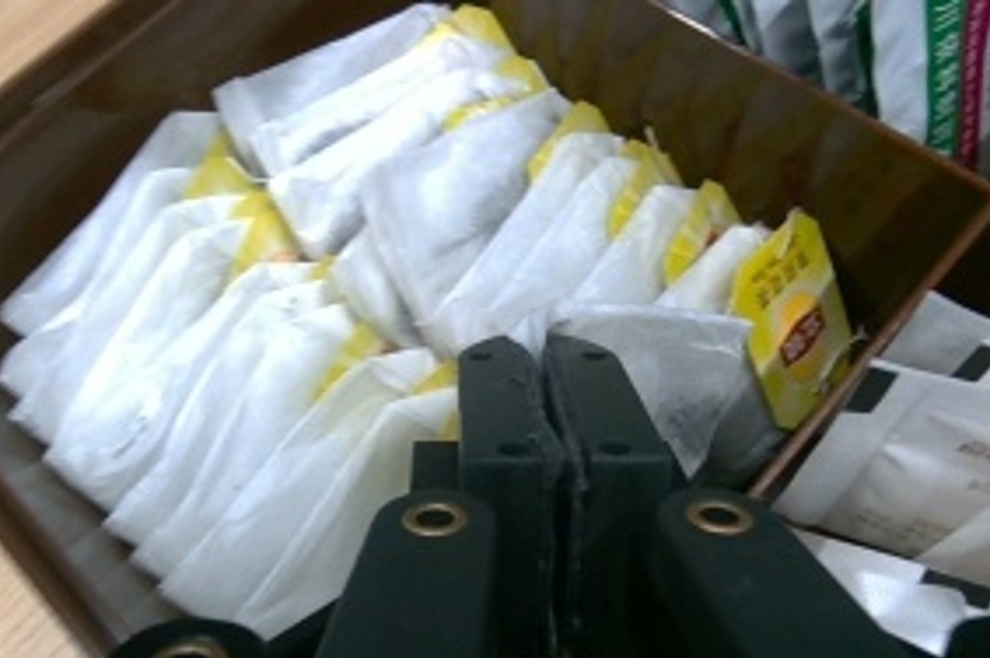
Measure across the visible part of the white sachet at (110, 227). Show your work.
Real size ≈ 5.6 cm
Opposite edges: (18, 335), (210, 113)
Size in the image = √((210 - 18)² + (335 - 113)²) = 294 px
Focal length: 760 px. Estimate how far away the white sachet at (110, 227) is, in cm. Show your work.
Depth = focal length × real size / size in the image = 760 × 5.6 / 294 = 14.5 cm
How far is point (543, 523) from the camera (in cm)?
8.6
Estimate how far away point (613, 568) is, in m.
0.087
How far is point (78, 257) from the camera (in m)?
0.134
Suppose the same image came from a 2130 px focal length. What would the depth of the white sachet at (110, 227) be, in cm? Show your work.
Depth = focal length × real size / size in the image = 2130 × 5.6 / 294 = 40.6 cm
